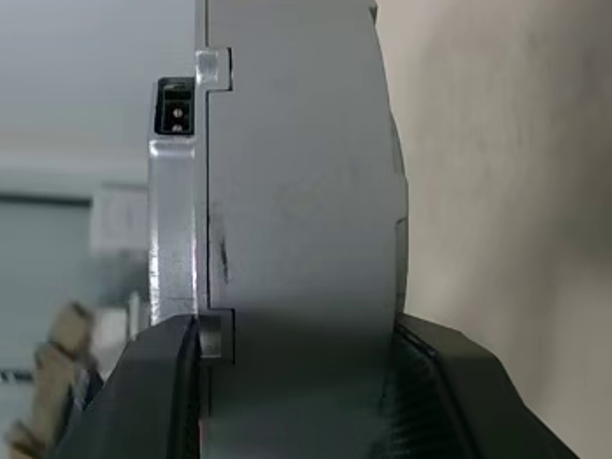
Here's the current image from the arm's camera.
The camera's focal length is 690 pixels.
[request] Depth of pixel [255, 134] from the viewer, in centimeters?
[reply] 9.3 centimeters.
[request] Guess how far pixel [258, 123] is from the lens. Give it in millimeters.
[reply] 94 millimeters.
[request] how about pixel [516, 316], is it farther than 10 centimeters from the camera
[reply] Yes.
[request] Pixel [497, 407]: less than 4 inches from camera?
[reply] Yes.
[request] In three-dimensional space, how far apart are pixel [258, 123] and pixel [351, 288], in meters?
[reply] 0.025 meters.
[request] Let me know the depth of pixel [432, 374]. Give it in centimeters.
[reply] 7.7 centimeters.
